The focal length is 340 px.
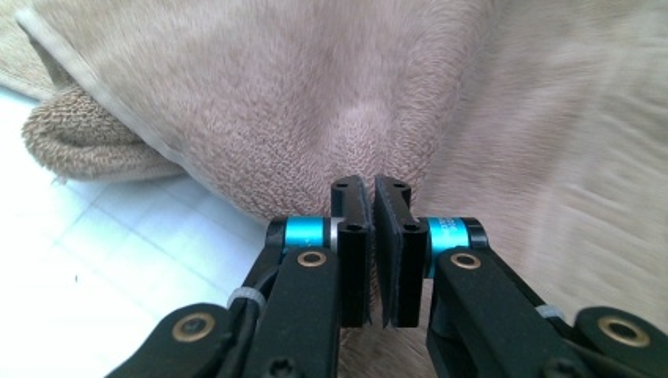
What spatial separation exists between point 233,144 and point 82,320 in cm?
8.7

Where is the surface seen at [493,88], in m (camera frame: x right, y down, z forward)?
(0.078, -0.049, 0.167)

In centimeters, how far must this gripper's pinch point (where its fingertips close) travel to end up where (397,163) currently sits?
3.1

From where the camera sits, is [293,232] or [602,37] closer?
[293,232]

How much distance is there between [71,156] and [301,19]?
11.2 centimetres

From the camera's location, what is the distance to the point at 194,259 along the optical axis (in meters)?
0.134

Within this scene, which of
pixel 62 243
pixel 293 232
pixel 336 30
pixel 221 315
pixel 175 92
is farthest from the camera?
pixel 336 30

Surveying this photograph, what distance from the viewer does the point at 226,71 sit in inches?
5.20

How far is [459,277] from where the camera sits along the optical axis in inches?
2.65

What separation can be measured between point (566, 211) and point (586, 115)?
53 millimetres

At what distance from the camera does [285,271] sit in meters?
0.068

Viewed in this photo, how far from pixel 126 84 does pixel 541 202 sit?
0.159m

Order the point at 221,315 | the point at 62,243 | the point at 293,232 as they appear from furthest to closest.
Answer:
the point at 62,243, the point at 293,232, the point at 221,315

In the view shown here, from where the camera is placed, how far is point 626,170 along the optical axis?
0.470ft

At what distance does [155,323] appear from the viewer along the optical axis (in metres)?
0.124

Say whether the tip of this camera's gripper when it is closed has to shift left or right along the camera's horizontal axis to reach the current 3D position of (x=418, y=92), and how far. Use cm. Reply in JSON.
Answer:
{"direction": "right", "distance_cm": 2.8}

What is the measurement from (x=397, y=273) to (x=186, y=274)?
0.089 meters

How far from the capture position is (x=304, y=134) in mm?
137

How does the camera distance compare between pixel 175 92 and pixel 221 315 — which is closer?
pixel 221 315

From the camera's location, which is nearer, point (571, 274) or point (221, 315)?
point (221, 315)

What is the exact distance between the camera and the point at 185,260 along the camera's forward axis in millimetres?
134

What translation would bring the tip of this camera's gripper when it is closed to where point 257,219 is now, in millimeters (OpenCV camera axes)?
(-36, 3, 4)

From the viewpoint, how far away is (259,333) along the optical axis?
0.173 ft

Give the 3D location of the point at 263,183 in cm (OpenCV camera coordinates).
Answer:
(-2.4, -0.2, 11.7)

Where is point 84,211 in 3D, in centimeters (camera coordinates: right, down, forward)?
(-10.8, 1.0, 14.6)

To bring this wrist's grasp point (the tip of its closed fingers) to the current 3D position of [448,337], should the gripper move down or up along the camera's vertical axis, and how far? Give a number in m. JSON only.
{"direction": "down", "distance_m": 0.026}

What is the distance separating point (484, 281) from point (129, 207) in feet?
0.467
